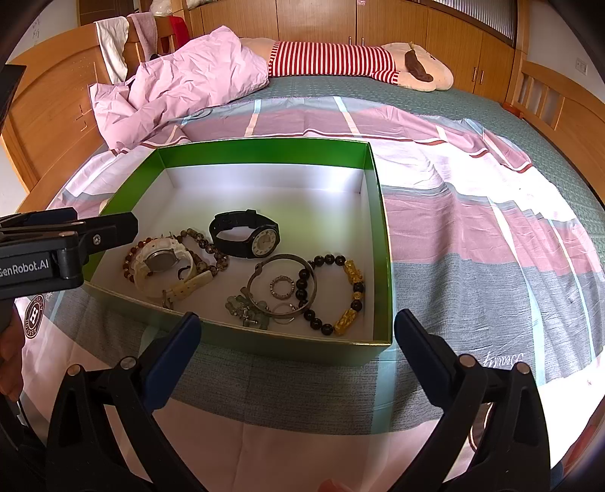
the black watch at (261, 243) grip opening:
6.4 cm
